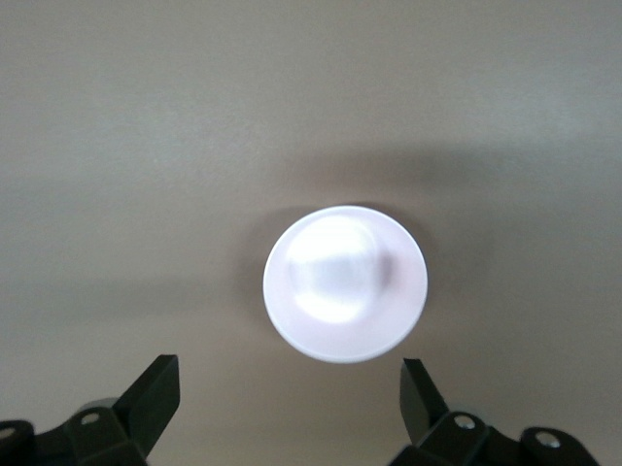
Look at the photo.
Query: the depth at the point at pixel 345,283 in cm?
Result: 30.5 centimeters
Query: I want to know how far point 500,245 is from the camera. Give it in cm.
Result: 30.6 centimeters
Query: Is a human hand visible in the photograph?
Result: No, none is visible.
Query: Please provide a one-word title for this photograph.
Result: Roundness
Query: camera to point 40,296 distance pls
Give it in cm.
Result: 30.6 centimeters
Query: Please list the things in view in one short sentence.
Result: A round white bowl-like object and two black gripper fingers are visible against a plain greyish-beige surface.
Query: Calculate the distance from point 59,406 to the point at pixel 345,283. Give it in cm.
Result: 27.0 centimeters
